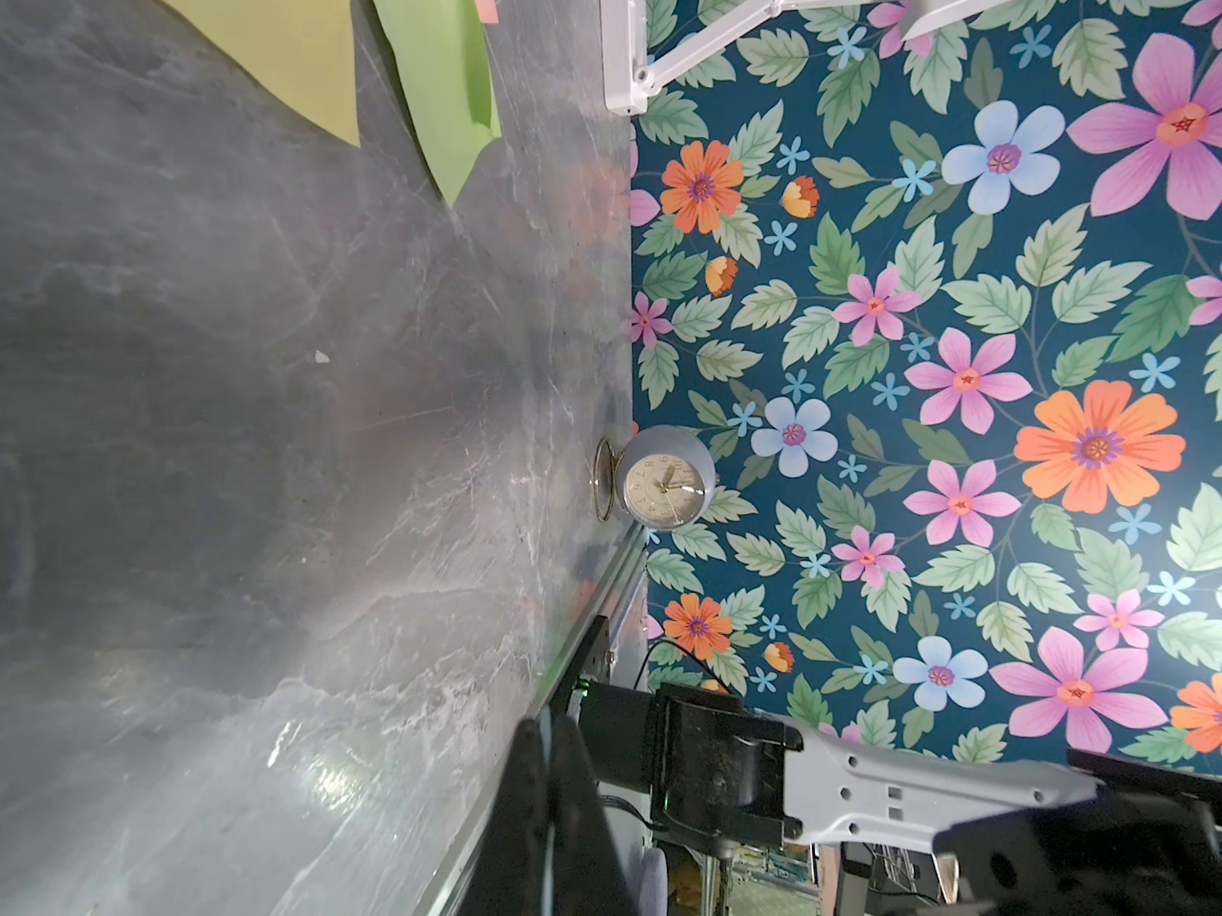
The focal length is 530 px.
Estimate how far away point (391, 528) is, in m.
0.208
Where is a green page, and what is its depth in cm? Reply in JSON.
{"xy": [425, 5], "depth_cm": 20.7}
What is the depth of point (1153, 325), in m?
0.479
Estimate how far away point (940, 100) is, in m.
0.496
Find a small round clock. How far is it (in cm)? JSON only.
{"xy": [664, 469], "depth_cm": 46.4}
